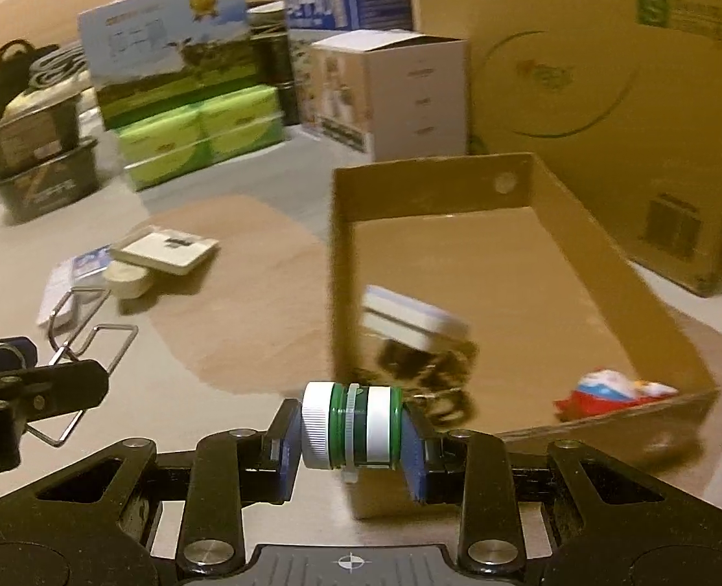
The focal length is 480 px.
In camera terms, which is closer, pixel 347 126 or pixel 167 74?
pixel 347 126

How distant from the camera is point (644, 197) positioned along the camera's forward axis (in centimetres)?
38.0

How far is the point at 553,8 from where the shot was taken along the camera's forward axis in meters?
0.366

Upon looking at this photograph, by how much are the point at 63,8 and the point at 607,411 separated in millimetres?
1924

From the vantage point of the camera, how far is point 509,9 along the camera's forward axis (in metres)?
0.408

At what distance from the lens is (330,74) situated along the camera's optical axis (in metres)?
0.499

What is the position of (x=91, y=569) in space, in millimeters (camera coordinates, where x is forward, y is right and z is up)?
(47, -34, -35)

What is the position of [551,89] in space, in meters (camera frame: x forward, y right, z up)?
(0.417, 0.185, 0.198)

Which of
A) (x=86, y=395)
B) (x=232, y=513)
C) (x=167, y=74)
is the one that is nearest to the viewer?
(x=232, y=513)

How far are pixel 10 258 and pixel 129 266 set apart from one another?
1.000ft

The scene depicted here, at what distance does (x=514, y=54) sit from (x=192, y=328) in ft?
1.339

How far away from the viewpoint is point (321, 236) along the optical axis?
50.5 centimetres

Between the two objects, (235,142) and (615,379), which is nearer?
(615,379)

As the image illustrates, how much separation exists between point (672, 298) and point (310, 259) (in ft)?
1.132

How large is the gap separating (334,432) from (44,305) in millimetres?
436

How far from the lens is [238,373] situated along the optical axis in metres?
0.350

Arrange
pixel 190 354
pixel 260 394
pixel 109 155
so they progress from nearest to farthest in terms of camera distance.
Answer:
pixel 260 394
pixel 190 354
pixel 109 155

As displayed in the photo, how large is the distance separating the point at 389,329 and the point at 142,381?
0.198 meters

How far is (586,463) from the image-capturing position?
0.261ft

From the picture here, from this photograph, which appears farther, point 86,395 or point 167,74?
point 167,74

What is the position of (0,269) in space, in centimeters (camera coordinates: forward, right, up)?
(53.4, -49.6, 3.4)

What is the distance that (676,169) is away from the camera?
33.9cm

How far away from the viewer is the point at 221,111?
68.8 cm
